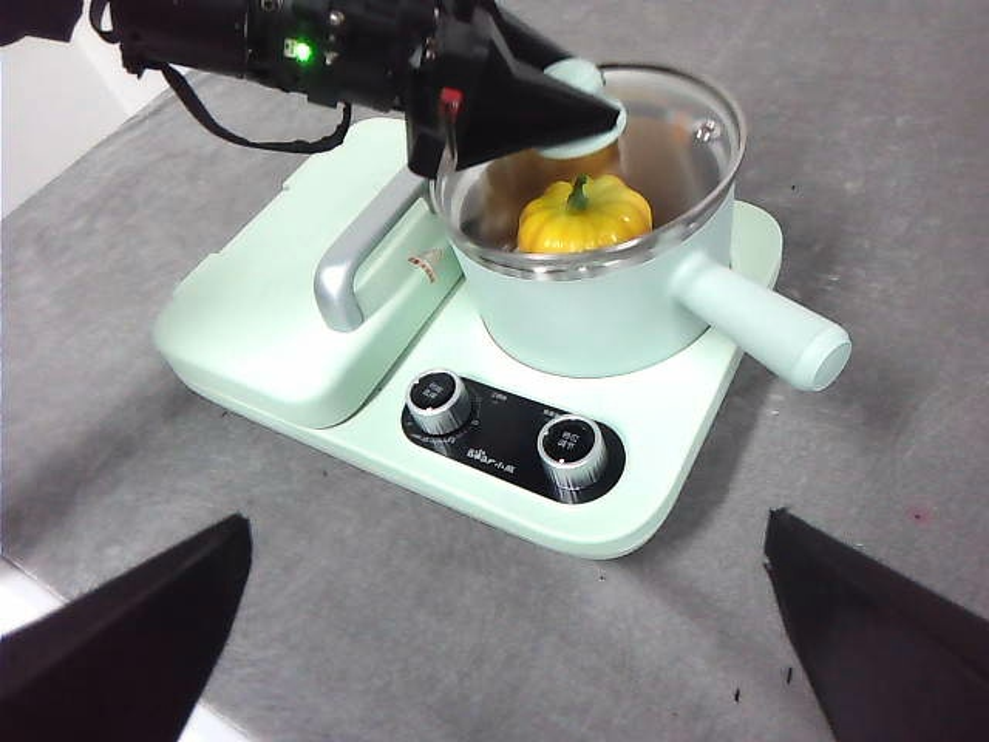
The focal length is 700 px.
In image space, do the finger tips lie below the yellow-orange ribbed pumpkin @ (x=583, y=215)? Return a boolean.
true
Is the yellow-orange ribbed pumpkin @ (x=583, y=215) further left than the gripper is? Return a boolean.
false
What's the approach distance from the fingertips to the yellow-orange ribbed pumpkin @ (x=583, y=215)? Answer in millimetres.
299 millimetres
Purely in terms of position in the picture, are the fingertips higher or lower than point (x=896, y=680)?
higher
